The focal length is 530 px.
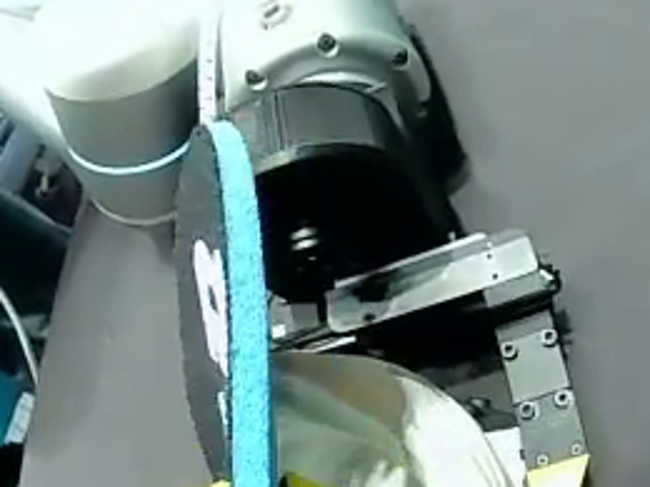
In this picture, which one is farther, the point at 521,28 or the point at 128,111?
the point at 521,28

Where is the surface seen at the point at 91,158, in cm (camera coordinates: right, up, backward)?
(-14.4, 5.5, -30.5)

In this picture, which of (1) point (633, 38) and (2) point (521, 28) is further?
(2) point (521, 28)

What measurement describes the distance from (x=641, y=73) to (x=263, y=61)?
197mm

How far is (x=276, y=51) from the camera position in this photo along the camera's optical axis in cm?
21.4

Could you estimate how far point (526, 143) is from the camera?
0.859 feet

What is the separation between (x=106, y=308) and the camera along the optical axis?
1.448 feet

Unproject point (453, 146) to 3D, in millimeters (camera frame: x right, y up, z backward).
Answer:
(74, 56, -294)

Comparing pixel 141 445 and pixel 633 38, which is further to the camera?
pixel 141 445

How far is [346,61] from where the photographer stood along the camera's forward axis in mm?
213

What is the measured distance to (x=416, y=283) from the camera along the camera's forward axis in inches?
6.94

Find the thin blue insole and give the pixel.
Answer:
(228, 310)

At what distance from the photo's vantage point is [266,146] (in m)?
0.143

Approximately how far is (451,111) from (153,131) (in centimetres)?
17.7

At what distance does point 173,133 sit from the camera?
305 millimetres

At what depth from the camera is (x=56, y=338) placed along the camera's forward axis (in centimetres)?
47.8

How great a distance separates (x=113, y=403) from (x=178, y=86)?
0.760ft

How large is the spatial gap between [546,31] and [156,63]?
235mm
